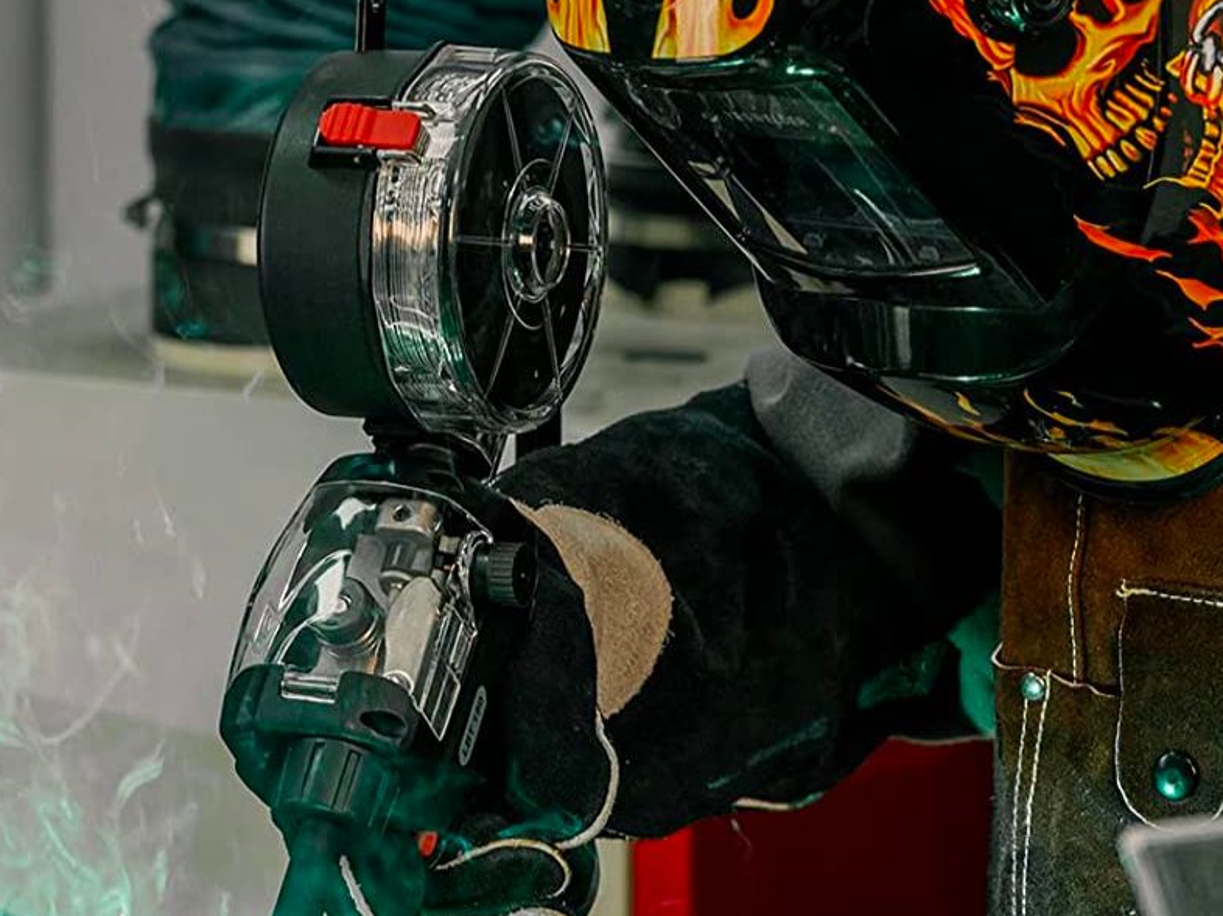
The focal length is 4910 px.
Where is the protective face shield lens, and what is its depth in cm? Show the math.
Location: (792, 171)
Edge pixels: (606, 64), (974, 269)
Size in the image = √((974 - 606)² + (269 - 64)²) = 421 px
Real size ≈ 11.9 cm
Depth = focal length × real size / size in the image = 4910 × 11.9 / 421 = 138.8 cm
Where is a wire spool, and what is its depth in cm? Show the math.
Location: (439, 243)
Edge pixels: (406, 420), (472, 47)
Size in the image = √((472 - 406)² + (420 - 47)²) = 379 px
Real size ≈ 11.1 cm
Depth = focal length × real size / size in the image = 4910 × 11.1 / 379 = 143.8 cm
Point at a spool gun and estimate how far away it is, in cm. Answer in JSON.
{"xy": [411, 521], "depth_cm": 143.2}
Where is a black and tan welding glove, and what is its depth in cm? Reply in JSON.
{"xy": [542, 804], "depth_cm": 150.0}
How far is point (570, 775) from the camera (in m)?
1.502
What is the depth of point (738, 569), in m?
1.597
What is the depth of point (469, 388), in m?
1.435
